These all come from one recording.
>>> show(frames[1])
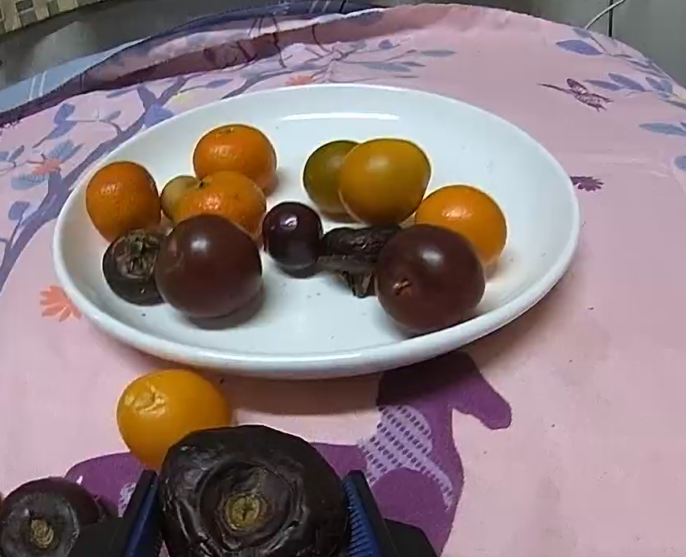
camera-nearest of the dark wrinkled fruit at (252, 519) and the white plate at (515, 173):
dark wrinkled fruit
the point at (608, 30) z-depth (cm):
90.2
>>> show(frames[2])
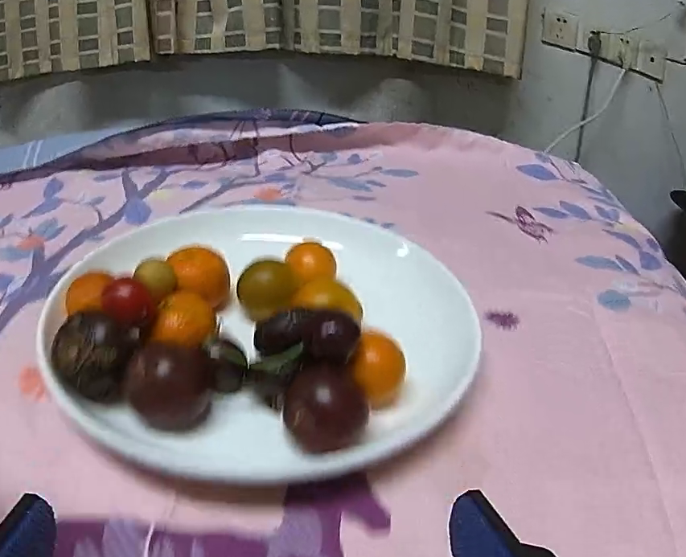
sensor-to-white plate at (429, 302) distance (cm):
32.4
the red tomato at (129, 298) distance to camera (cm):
23.5
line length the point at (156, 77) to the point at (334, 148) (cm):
67.7
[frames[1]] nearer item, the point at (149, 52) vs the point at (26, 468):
point at (26, 468)
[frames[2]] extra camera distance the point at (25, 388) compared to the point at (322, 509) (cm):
3.8
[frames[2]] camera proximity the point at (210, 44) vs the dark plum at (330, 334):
dark plum at (330, 334)
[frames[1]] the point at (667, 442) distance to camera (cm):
14.7
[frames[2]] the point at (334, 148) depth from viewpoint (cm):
61.7
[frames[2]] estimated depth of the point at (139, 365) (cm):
21.1
